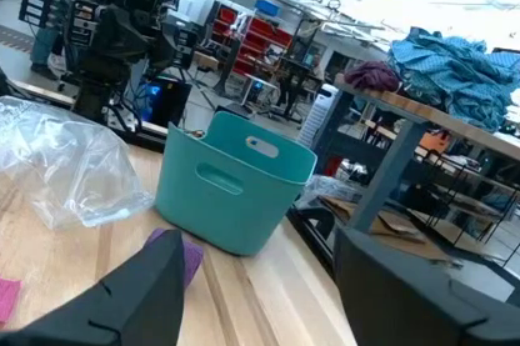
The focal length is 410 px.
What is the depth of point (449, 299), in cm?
6.7
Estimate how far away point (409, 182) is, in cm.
234.6
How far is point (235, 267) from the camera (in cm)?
48.7
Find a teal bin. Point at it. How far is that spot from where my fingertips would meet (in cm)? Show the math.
Where the fingertips would meet: at (259, 252), depth ≈ 10.9 cm
Teal bin: at (235, 171), depth ≈ 48.8 cm
Forward = object depth - fingertip depth = 48.8 - 10.9 = 37.9 cm
Right of the fingertips ≈ 0.8 cm
Down from the fingertips ≈ -3.2 cm
Total distance = sqrt(forward^2 + right^2 + down^2) = sqrt(37.9^2 + 0.8^2 + (-3.2)^2) = 38.0 cm
